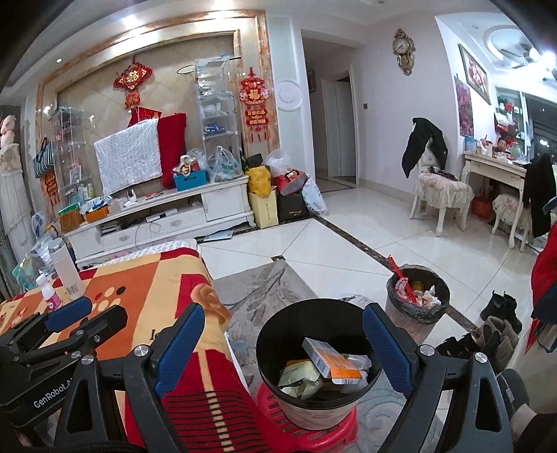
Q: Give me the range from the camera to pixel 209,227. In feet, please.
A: 6.2
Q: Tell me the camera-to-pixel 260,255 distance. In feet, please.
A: 5.1
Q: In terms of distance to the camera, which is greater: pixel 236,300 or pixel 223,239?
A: pixel 223,239
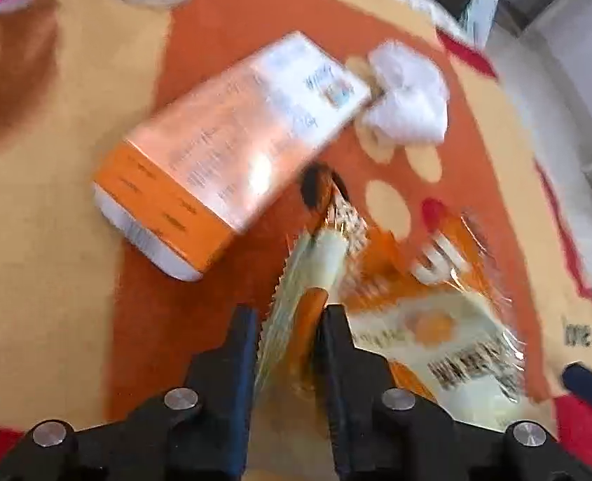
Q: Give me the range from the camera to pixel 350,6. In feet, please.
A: 1.1
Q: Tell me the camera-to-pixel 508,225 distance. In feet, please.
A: 1.0
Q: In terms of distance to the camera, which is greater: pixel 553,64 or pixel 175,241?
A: pixel 553,64
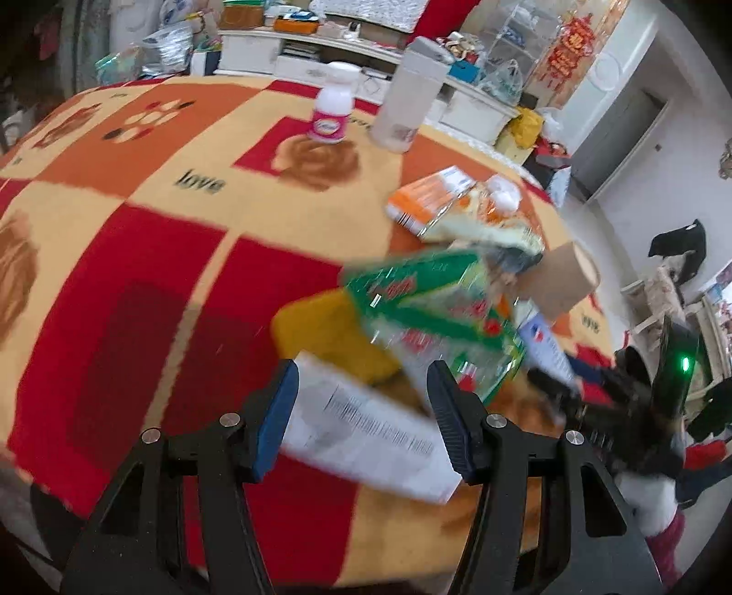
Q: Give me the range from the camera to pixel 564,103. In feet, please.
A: 4.4
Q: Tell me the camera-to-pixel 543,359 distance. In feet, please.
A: 0.7
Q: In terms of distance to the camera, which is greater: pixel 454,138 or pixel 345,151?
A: pixel 454,138
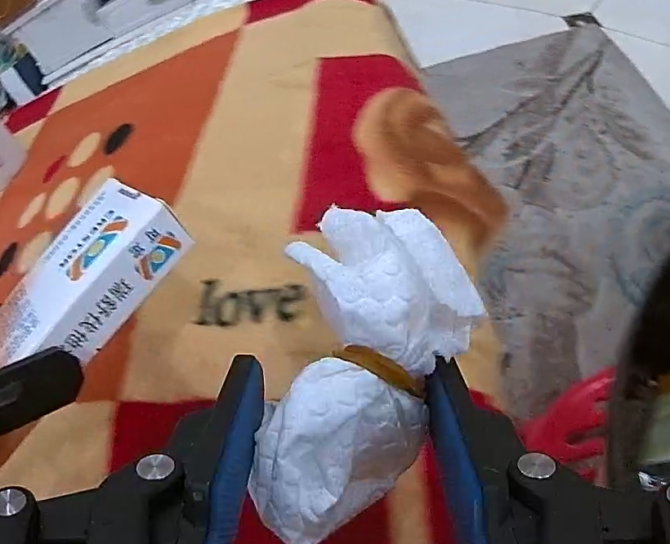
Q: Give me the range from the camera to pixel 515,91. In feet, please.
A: 3.2
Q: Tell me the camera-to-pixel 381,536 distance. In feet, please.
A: 0.5
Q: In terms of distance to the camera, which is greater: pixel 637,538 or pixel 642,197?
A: pixel 642,197
